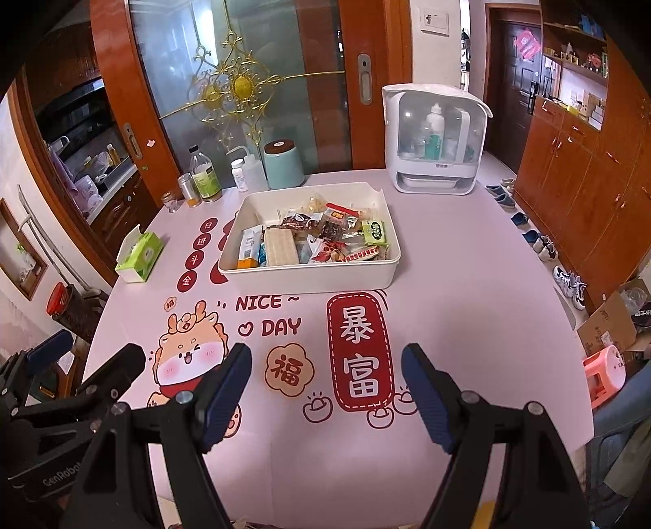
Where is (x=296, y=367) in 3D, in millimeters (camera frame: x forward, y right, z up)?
(375, -46, -137)

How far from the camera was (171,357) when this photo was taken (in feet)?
1.31

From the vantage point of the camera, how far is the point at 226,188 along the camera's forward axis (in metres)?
0.77

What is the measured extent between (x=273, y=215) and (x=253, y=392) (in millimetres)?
413

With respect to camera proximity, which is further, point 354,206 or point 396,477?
point 354,206

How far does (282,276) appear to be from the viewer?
0.41 metres

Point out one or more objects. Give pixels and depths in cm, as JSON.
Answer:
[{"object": "bin", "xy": [309, 279], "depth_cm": 42.0}]

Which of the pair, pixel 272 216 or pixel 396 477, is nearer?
pixel 396 477

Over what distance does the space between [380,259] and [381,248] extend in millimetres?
26

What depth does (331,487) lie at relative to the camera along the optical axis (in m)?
0.25

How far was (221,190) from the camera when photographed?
28.46 inches

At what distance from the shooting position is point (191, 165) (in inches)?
24.29

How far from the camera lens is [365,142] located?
688mm

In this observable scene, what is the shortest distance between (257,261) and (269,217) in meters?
0.18

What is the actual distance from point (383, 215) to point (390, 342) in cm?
25.7

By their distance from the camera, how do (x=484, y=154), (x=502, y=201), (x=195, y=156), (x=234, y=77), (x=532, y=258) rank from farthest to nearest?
1. (x=484, y=154)
2. (x=502, y=201)
3. (x=195, y=156)
4. (x=234, y=77)
5. (x=532, y=258)

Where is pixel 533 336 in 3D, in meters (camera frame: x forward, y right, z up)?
(0.344, 0.396, -0.107)

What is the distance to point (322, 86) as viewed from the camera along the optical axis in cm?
55.8
